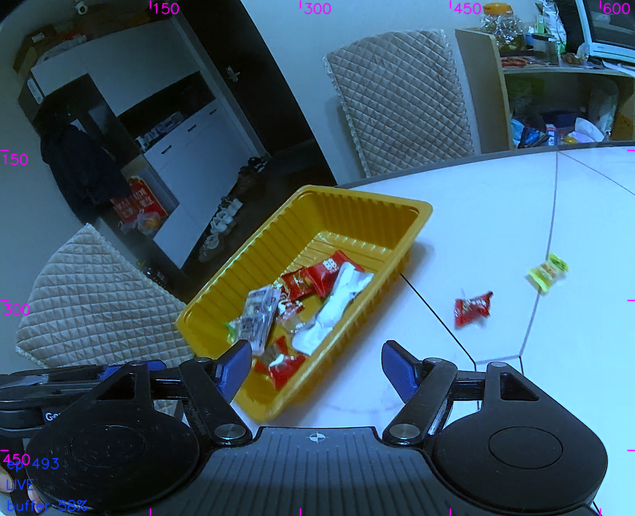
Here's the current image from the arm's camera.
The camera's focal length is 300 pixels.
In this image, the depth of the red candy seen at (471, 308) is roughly 25.2 cm.
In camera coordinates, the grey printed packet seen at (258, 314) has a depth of 34.0 cm.
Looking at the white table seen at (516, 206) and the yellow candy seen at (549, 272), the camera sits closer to the yellow candy.
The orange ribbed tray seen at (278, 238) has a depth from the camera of 41.3 cm.
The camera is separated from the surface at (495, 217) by 33.0 cm.
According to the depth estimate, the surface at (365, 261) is 37.2 cm from the camera.
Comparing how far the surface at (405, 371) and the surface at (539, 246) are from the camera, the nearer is the surface at (405, 371).
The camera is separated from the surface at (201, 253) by 215.5 cm.
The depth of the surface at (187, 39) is 199.8 cm.
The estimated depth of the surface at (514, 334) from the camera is 23.1 cm.
